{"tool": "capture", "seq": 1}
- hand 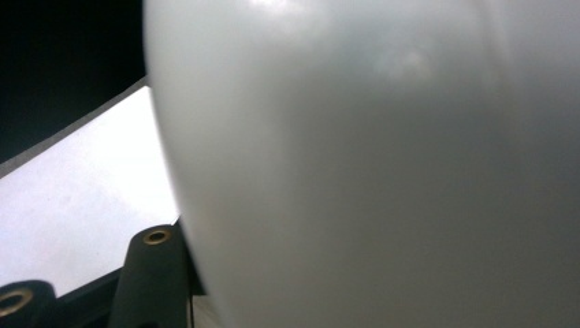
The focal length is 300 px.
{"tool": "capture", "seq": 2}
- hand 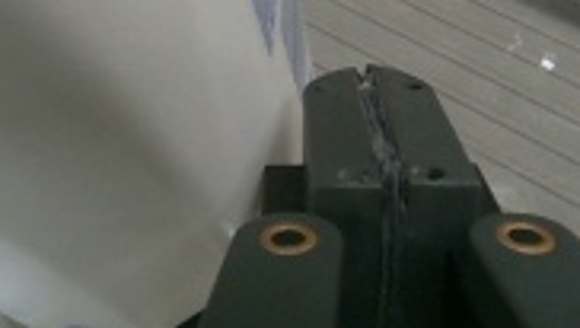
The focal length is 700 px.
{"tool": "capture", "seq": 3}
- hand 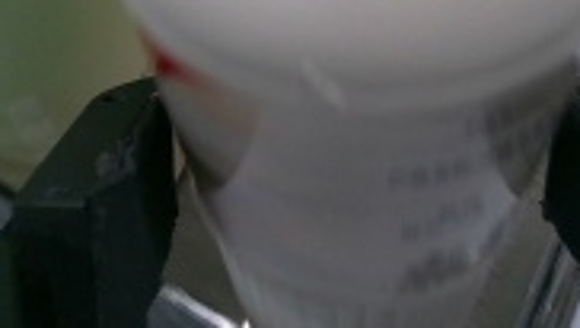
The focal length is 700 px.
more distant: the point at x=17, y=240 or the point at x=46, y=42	The point at x=46, y=42.
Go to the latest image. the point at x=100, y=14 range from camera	16.1 centimeters.
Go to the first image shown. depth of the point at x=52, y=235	28.2 centimeters.
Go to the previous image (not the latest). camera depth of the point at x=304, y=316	6.2 centimeters.
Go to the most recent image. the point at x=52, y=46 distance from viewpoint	15.7 centimeters.
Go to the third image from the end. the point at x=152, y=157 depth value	34.2 centimeters.
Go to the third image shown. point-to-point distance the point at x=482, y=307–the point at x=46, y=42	15.0 centimeters.
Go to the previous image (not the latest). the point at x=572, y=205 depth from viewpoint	16.7 centimeters.
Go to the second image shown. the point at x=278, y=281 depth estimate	6.6 centimeters.
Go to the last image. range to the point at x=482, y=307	22.0 centimeters.
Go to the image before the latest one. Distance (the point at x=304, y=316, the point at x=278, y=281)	0.5 centimeters.
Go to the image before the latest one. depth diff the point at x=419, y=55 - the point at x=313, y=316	12.3 centimeters.
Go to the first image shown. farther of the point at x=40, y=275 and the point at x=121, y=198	The point at x=121, y=198.
